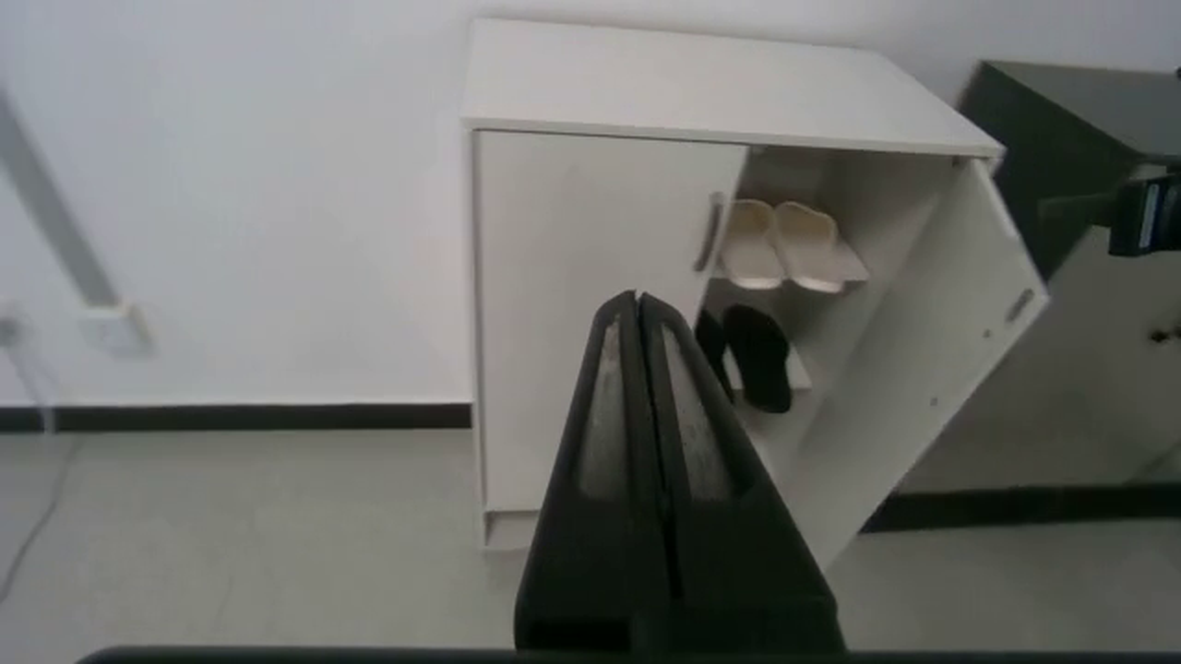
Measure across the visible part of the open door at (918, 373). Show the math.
Real size ≈ 13.5 cm
Edges: (862, 341), (963, 399)
Size in the image = sqrt((963 - 862)^2 + (399 - 341)^2) = 116 px
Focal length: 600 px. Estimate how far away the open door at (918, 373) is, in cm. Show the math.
Depth = focal length * real size / size in the image = 600 * 13.5 / 116 = 69.8 cm
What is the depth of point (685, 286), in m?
0.634
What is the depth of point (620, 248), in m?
0.585
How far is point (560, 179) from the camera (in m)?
0.524
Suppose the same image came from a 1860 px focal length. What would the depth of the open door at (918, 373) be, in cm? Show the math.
Depth = focal length * real size / size in the image = 1860 * 13.5 / 116 = 216.5 cm
